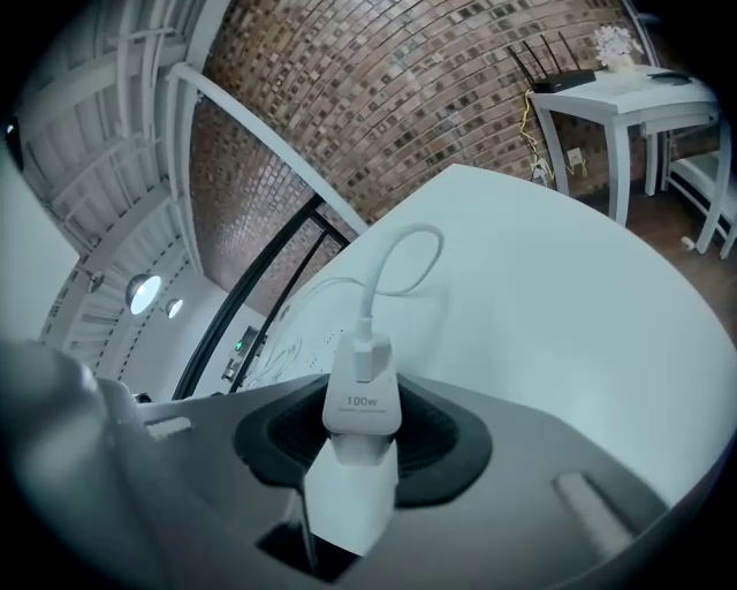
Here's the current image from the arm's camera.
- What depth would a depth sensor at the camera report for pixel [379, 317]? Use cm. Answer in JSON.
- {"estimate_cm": 22.6}
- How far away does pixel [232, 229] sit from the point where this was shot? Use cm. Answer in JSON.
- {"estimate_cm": 181.1}
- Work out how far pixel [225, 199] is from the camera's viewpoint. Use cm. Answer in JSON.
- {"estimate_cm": 140.3}
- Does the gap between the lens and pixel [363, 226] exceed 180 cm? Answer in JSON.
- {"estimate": false}
